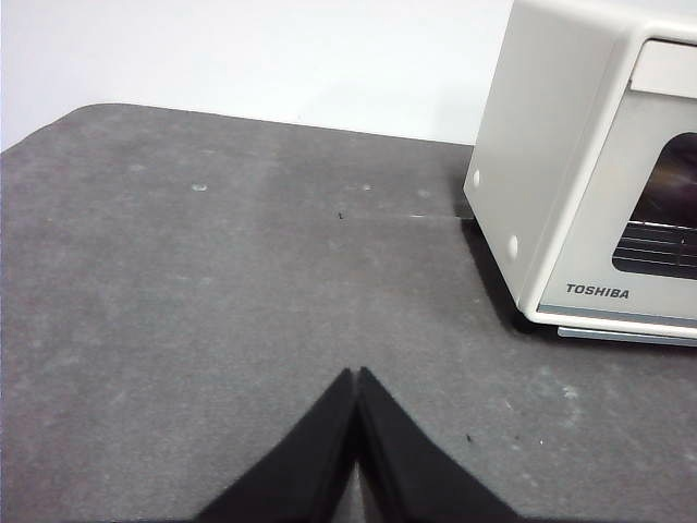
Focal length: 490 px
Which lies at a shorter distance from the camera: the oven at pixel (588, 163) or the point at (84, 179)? oven at pixel (588, 163)
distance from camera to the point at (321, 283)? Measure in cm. 38.0
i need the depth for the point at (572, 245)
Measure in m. 0.299
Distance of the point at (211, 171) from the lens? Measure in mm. 536
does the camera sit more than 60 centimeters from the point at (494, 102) No
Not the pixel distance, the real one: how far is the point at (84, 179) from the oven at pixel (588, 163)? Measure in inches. 17.5
